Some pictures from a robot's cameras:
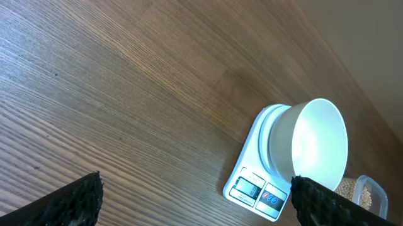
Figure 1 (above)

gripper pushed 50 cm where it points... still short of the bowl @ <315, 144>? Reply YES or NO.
NO.
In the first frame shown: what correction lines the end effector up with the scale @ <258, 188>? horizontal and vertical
10.5 cm right and 21.8 cm down.
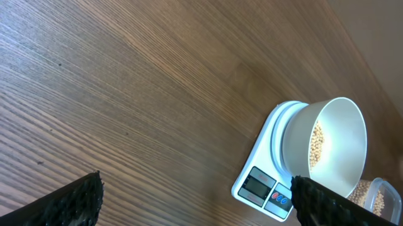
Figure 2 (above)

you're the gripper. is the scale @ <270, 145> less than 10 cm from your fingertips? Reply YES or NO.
NO.
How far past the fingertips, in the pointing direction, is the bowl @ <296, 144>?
~18.7 cm.
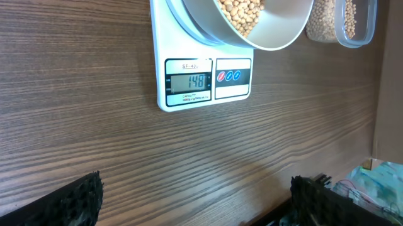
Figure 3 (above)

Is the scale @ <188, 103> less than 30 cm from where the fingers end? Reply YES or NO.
YES.
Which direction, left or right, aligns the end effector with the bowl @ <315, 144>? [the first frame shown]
Right.
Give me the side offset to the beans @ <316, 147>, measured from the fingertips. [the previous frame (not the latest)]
21.8 cm right.
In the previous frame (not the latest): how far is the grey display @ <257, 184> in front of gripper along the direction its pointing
~19.0 cm.
